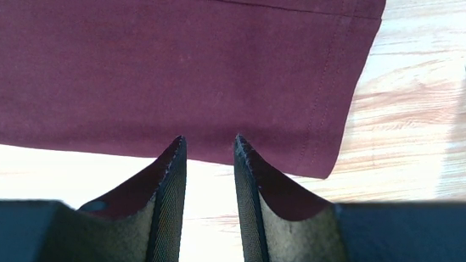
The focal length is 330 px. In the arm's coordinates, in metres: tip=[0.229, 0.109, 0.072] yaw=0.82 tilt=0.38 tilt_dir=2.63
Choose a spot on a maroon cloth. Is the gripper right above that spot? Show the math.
Maroon cloth: pixel (117, 25)
Spot straight below the gripper: (219, 91)
Offset right in the image ≈ -0.057 m
Offset up in the image ≈ 0.039 m
Image right, in the arm's axes = (cos(yaw), sin(yaw)) = (cos(0.82), sin(0.82)) = (0.682, 0.731)
Image up, in the arm's axes = (-sin(yaw), cos(yaw)) = (-0.731, 0.682)
Move = offset right · image right + offset up · image up = -0.057 · (0.682, 0.731) + 0.039 · (-0.731, 0.682) = (-0.067, -0.015) m
New position = tip + move = (0.229, 0.109) + (-0.067, -0.015) = (0.162, 0.094) m
Length of the move = √((-0.067)² + (-0.015)²) = 0.069 m
Lined up (within 0.02 m)? 0.069 ≥ 0.02, so no
